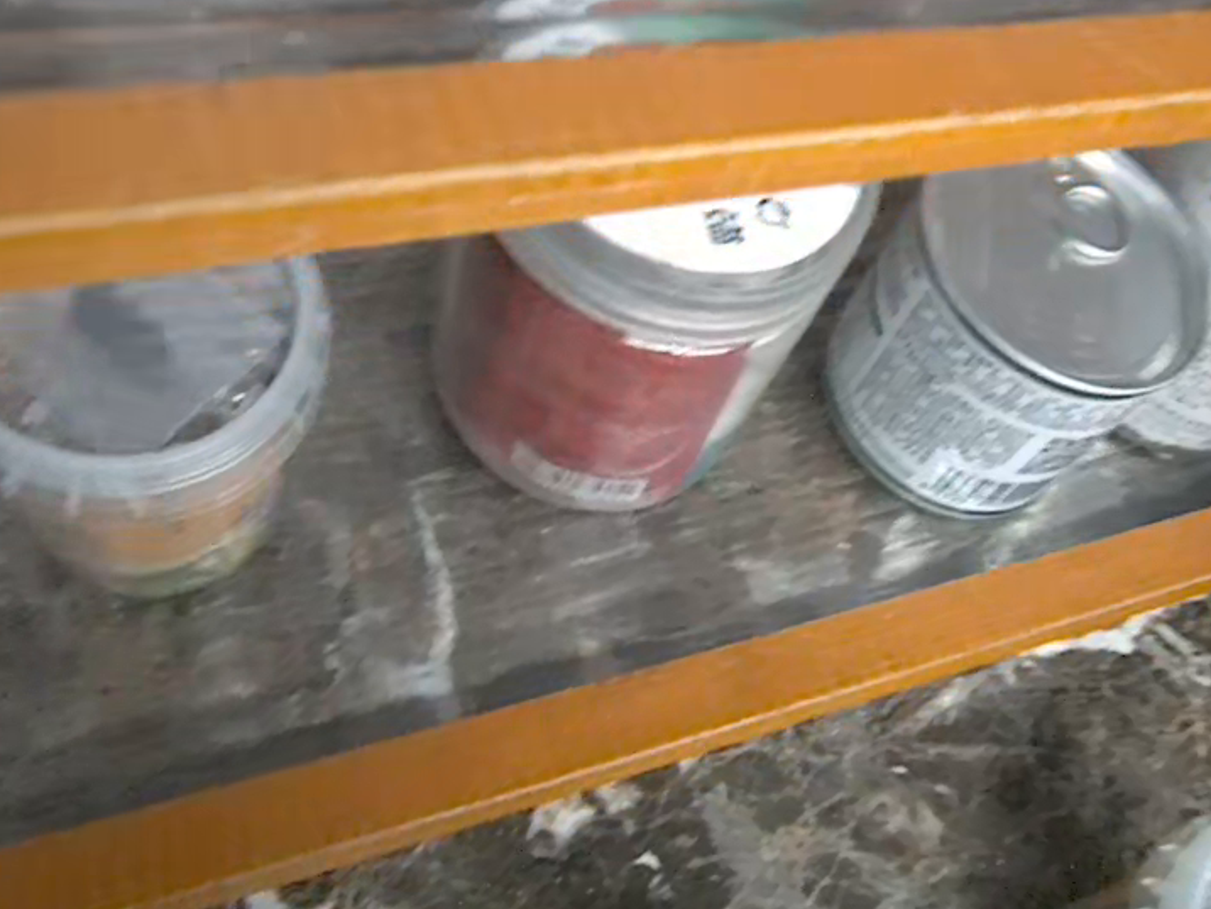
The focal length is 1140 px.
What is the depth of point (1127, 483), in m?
0.343
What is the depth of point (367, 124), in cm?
13.2
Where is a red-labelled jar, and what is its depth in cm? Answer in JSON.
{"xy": [623, 329], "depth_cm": 21.9}
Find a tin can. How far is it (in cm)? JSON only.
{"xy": [1029, 307], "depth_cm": 26.4}
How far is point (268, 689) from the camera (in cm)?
26.1
